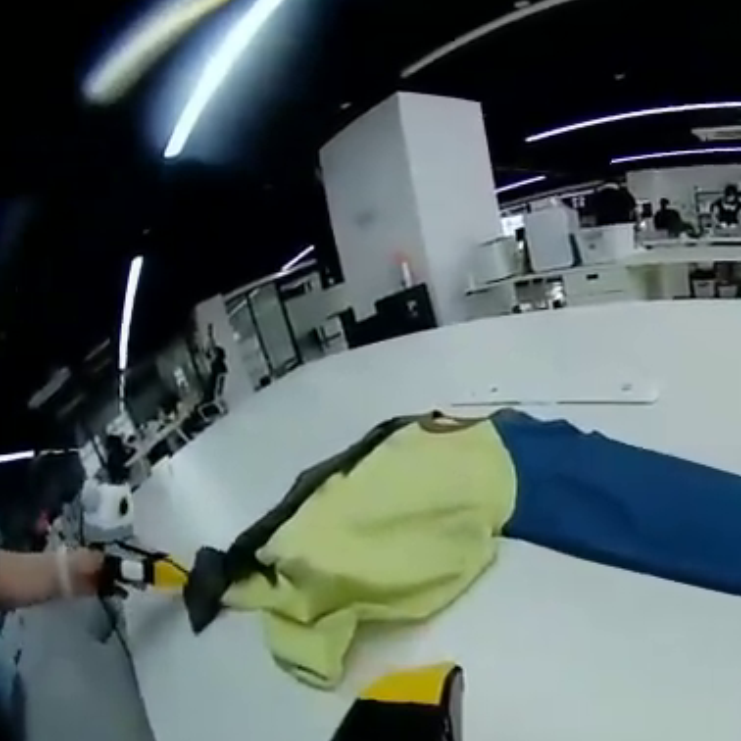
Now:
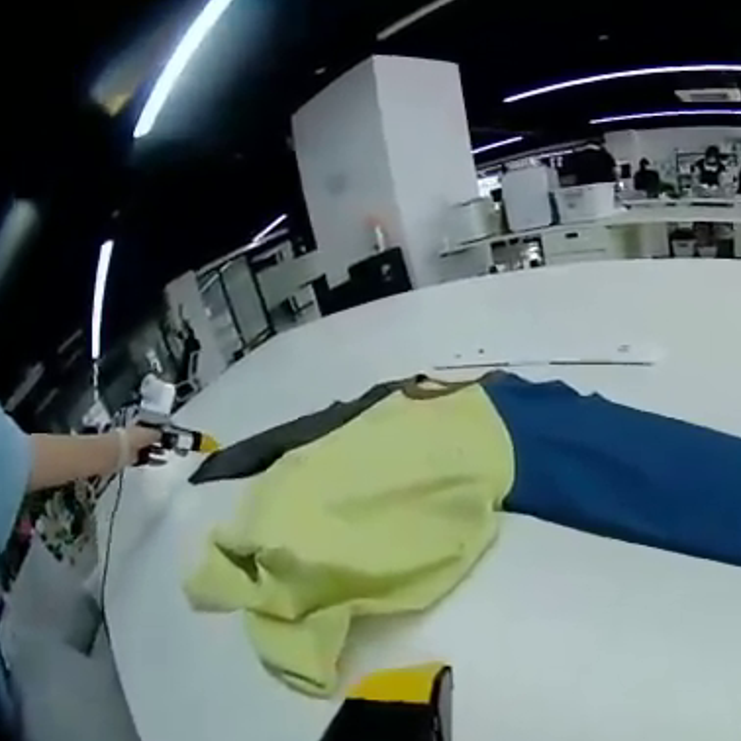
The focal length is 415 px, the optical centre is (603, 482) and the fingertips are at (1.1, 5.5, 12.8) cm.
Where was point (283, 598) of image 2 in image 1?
[299, 603]
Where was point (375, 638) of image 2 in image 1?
[378, 639]
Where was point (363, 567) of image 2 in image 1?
[373, 579]
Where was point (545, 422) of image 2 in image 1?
[548, 458]
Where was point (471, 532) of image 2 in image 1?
[472, 553]
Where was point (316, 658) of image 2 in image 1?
[325, 655]
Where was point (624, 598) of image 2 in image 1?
[608, 616]
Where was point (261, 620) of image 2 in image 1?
[277, 620]
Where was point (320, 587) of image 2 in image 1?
[332, 594]
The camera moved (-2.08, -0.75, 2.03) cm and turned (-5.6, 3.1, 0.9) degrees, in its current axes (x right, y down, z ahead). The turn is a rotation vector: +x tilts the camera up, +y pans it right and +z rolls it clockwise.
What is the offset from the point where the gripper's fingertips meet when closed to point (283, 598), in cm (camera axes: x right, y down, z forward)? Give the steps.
In image 1: (299, 603)
Lens distortion: too large to triangulate
Depth by eye ≈ 20.3 cm
Right of the camera ≈ -20.9 cm
Down from the camera ≈ 7.6 cm
Offset = (right, down, depth) - fingertips = (-20.9, 7.6, 20.3) - (1.1, 5.5, 12.8) = (-22.0, 2.1, 7.5) cm
If I closed now, would that point be between the fingertips? no
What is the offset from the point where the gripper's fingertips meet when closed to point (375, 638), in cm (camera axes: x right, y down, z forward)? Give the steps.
In image 1: (378, 639)
Lens distortion: too large to triangulate
Depth by eye ≈ 20.4 cm
Right of the camera ≈ -13.3 cm
Down from the camera ≈ 9.1 cm
Offset = (right, down, depth) - fingertips = (-13.3, 9.1, 20.4) - (1.1, 5.5, 12.8) = (-14.4, 3.6, 7.6) cm
If I closed now, would that point be between the fingertips? no
